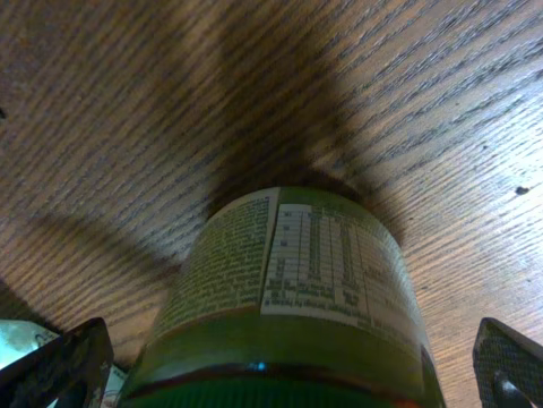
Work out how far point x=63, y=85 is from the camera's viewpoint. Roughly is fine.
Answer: 10 cm
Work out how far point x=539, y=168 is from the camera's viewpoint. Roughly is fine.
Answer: 9 cm
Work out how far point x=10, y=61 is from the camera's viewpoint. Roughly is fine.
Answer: 10 cm
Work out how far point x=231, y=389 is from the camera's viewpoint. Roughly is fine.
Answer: 5 cm
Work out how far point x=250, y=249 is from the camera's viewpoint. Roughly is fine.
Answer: 8 cm
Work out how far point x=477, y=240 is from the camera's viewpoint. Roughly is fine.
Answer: 11 cm
